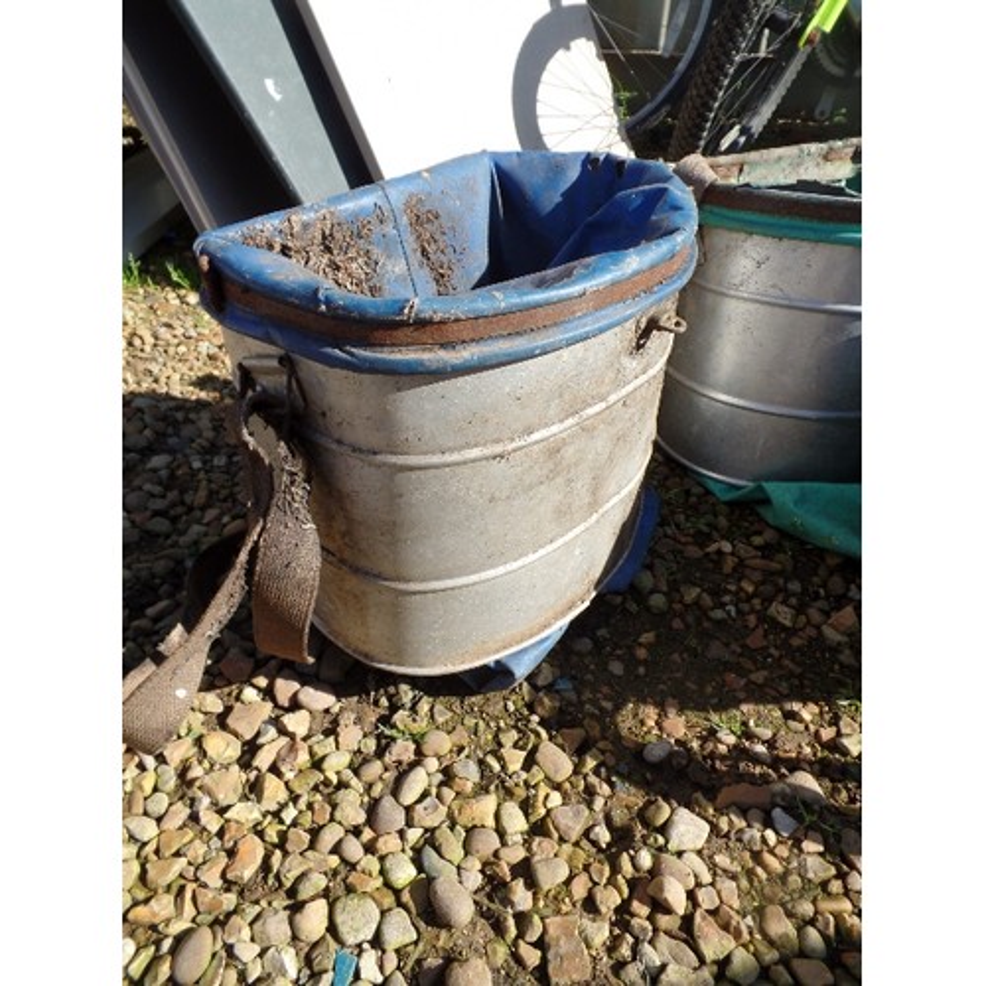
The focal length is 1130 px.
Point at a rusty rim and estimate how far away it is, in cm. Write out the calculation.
Position in the image: (432, 332)
Edge pixels: (215, 308), (681, 269)
Size in pixels = √((681 − 215)² + (308 − 269)²) = 468 px
Real size ≈ 33.1 cm
Distance from the camera = focal length × real size / size in pixels = 1130 × 33.1 / 468 = 79.9 cm
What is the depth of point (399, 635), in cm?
100.3
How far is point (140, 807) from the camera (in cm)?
98.4
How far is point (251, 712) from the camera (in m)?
1.059
